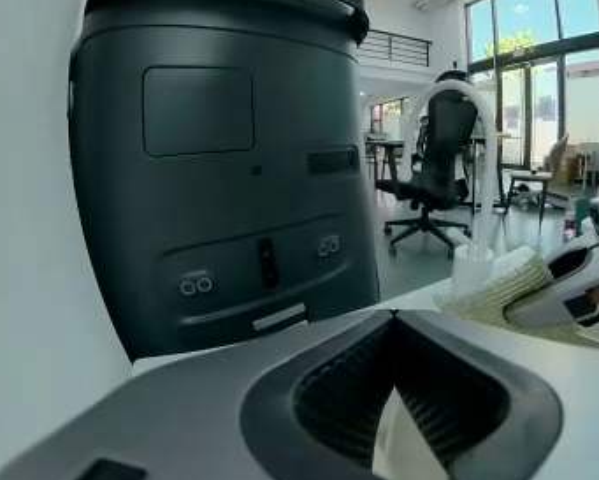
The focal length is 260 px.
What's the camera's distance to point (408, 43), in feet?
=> Approximately 15.1 ft.
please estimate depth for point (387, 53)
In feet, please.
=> It's 15.3 ft away.
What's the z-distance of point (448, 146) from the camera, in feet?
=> 4.0 ft, roughly.
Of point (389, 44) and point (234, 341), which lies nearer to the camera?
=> Point (234, 341), by the look of it.
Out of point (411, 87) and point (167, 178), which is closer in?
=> Point (167, 178) is nearer the lens.
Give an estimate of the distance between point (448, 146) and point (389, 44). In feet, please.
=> They're about 16.8 ft apart.
